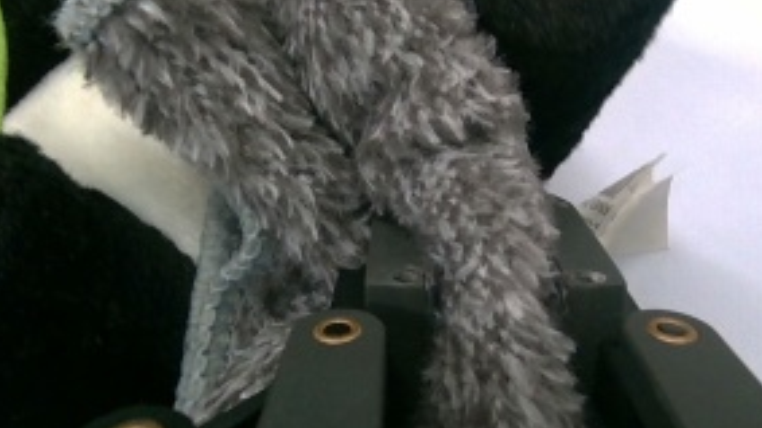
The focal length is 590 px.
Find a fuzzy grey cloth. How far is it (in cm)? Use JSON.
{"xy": [391, 125], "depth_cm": 9.0}
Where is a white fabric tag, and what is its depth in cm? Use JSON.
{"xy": [634, 205], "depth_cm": 17.1}
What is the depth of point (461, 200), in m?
0.08
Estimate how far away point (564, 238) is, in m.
0.09
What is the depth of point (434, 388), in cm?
7.7
